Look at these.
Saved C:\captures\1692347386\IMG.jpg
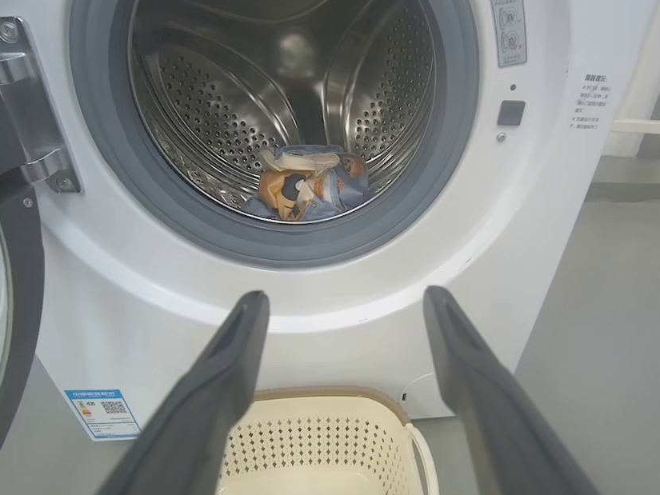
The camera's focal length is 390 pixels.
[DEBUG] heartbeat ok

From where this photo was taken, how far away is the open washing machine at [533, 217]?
About 14.3 inches.
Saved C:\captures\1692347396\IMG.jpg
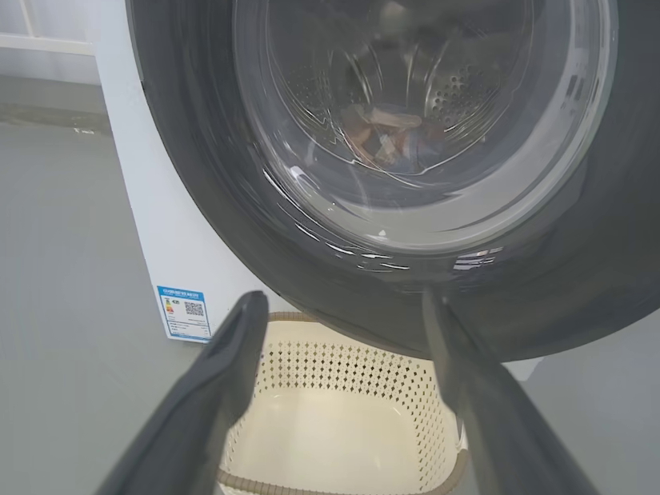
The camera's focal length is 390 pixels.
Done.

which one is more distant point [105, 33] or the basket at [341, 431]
the basket at [341, 431]
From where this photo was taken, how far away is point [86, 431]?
Roughly 20.6 inches.
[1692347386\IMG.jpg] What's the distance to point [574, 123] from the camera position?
Looks like 12.3 inches.
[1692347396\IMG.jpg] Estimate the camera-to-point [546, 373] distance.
Its depth is about 24.4 inches.
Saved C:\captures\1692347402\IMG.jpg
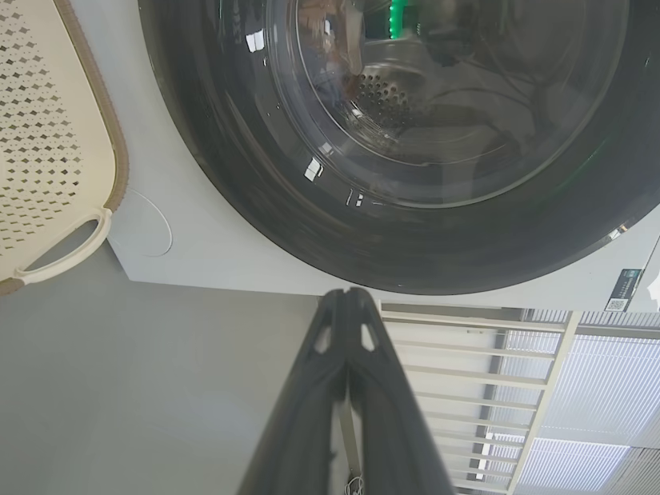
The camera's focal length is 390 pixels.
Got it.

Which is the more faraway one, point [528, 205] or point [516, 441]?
Probably point [516, 441].
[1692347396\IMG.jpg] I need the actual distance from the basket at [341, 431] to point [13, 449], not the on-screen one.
About 16.3 inches, straight-line.
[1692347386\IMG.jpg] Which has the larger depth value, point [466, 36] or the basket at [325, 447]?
The basket at [325, 447], it's more distant.
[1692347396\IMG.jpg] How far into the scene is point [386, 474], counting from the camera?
About 19.4 inches from the camera.
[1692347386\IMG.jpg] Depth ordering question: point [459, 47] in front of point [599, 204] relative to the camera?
Yes
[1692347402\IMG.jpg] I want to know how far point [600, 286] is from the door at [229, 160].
Around 16.3 inches.
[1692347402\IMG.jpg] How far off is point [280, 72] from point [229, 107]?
It's about 2.5 inches.
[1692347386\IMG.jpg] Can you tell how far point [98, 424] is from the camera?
Maybe 20.1 inches.
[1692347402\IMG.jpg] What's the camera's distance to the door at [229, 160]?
Roughly 14.3 inches.
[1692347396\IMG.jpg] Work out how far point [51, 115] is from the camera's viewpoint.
Estimated at 41.6 inches.
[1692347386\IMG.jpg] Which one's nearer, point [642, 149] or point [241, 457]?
Point [241, 457] is in front.
